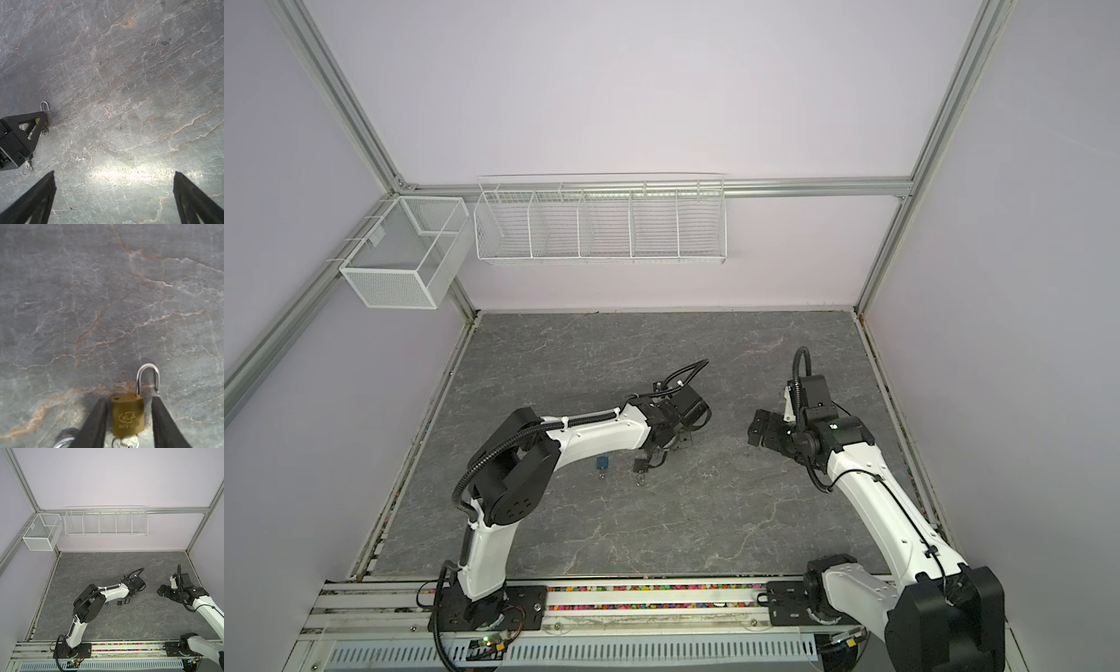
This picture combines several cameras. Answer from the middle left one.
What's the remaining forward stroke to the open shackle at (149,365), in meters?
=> about 0.021 m
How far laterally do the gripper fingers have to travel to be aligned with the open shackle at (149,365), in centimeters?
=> 2.0 cm right
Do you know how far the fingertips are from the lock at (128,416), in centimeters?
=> about 0.6 cm
